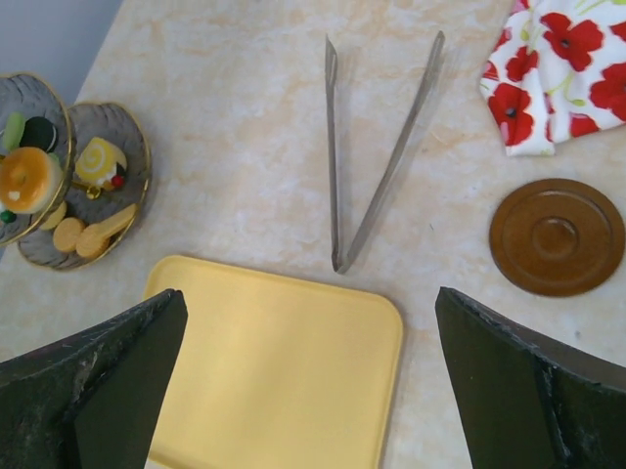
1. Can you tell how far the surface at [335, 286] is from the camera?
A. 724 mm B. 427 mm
B
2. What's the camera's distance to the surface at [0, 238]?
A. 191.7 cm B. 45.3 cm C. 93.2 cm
B
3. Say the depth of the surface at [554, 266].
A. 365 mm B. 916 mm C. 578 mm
A
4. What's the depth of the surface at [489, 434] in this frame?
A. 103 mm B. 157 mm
A
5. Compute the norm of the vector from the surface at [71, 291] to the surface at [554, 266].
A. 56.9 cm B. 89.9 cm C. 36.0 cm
A
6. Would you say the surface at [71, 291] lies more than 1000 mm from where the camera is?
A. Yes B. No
B
